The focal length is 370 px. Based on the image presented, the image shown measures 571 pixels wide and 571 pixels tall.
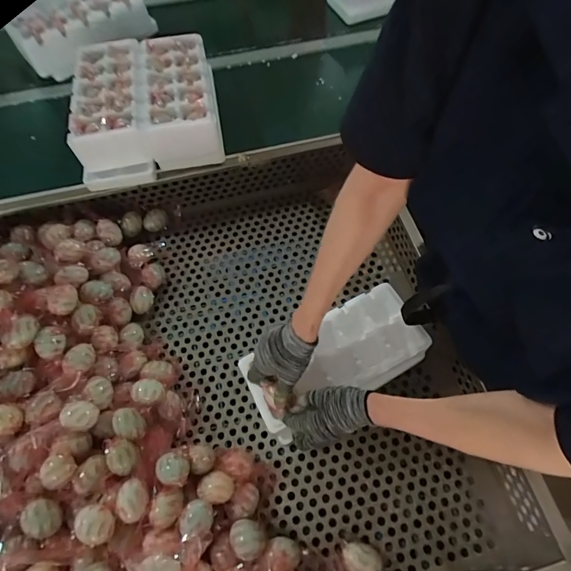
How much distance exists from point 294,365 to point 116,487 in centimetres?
33.4

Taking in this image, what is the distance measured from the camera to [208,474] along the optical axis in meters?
0.575

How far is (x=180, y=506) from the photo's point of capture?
1.764 ft

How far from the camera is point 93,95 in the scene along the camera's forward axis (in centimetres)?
69.6

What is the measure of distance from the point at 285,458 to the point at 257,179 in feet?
1.953

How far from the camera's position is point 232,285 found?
800 millimetres

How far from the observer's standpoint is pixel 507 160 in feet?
0.789

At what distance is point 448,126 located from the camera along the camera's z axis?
0.267 meters

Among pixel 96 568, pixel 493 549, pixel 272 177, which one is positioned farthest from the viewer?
pixel 272 177

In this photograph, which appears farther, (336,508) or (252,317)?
(252,317)

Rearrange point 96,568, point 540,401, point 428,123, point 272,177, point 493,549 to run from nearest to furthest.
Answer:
point 428,123 → point 540,401 → point 96,568 → point 493,549 → point 272,177

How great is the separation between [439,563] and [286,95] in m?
1.126

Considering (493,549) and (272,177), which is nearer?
(493,549)

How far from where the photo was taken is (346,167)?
870mm

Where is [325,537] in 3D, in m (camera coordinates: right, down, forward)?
(0.064, 0.401, 0.582)

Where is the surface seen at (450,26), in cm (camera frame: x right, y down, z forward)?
(9.9, -15.5, 22.1)

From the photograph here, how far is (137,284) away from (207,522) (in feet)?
1.509

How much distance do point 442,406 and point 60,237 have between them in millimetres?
729

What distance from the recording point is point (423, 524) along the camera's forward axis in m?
0.594

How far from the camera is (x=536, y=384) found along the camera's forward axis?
32.6 centimetres

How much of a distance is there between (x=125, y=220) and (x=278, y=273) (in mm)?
352

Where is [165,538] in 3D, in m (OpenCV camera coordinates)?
(-0.173, 0.364, 0.523)

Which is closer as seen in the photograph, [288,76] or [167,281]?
[167,281]
